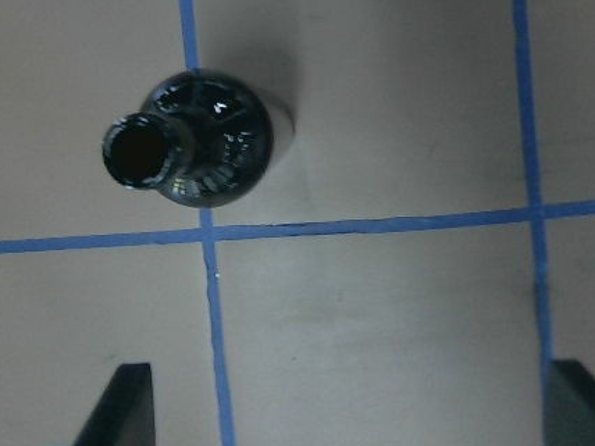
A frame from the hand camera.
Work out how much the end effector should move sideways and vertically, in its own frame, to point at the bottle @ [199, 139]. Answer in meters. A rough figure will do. left 0.05, then up 0.05
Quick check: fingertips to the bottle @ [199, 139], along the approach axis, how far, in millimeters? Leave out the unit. 112
